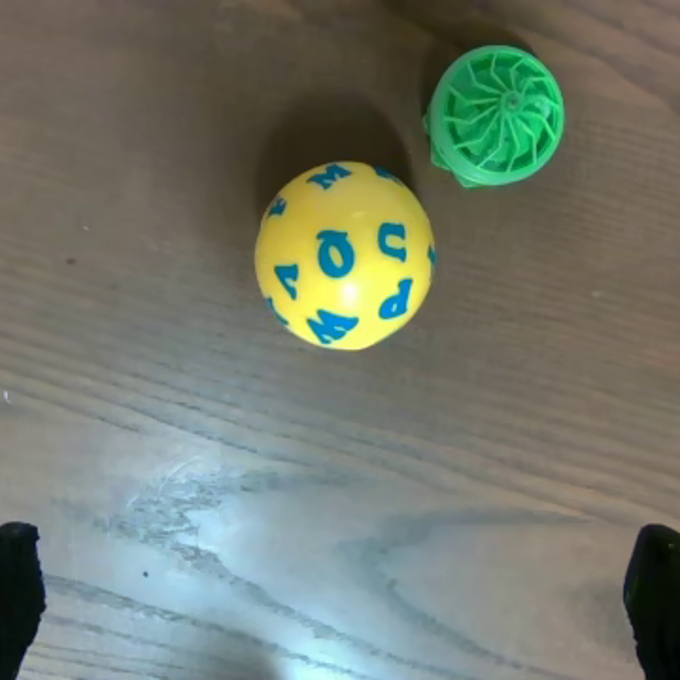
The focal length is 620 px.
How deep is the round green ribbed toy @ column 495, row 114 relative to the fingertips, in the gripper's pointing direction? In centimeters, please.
17.0 cm in the pointing direction.
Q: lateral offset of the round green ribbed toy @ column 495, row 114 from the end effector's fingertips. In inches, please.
2.5 in right to line up with the round green ribbed toy @ column 495, row 114.
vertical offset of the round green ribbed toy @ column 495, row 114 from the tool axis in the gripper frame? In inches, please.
The up/down move of the end effector in its own frame that lines it up with the round green ribbed toy @ column 495, row 114 is 1.9 in up.
